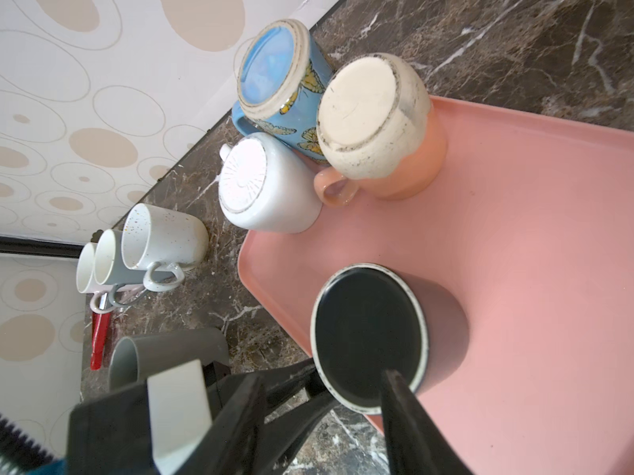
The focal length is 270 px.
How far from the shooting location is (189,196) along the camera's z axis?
1.643ft

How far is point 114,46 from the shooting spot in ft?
1.241

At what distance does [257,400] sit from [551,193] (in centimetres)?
23.2

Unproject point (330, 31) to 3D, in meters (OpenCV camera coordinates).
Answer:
(0.018, -0.258, 0.352)

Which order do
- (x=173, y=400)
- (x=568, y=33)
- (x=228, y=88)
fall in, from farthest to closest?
1. (x=228, y=88)
2. (x=568, y=33)
3. (x=173, y=400)

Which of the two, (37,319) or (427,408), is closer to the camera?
(427,408)

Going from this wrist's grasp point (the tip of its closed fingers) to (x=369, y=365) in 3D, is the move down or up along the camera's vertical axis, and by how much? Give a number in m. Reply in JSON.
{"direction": "down", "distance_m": 0.019}

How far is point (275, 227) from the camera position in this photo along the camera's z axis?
28.4 cm

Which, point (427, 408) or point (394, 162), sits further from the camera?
point (427, 408)

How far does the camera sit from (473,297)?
212 millimetres

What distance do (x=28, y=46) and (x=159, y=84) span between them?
0.486 feet

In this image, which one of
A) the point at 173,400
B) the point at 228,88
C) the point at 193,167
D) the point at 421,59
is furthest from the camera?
the point at 193,167

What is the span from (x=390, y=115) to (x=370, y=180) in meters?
0.050

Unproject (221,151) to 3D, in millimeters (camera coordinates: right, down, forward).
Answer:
(-112, -94, 314)

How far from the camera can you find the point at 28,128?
45.7cm

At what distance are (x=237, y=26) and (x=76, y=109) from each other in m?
0.303

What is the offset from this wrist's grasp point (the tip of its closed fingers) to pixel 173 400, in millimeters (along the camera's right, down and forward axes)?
(-58, 11, 13)

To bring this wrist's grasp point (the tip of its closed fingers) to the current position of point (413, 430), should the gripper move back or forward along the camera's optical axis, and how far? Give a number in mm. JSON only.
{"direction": "back", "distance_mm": 28}

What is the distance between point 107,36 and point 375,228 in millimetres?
437

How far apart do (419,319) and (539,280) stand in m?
0.118

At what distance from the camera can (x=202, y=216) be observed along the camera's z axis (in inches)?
18.36

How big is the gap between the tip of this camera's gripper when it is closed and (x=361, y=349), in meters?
0.069

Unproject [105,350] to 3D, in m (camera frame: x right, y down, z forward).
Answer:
(-0.481, 0.241, 0.618)

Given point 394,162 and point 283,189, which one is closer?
point 394,162

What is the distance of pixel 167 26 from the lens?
1.219 ft

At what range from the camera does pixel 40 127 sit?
0.460 meters

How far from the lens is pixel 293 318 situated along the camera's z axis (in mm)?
315
